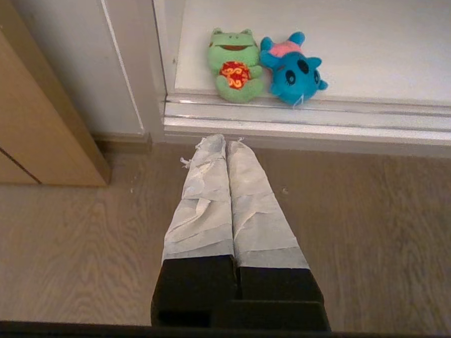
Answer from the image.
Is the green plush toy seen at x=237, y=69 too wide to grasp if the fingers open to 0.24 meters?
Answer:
no
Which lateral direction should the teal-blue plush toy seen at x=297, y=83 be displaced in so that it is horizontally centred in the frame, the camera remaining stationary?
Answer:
left
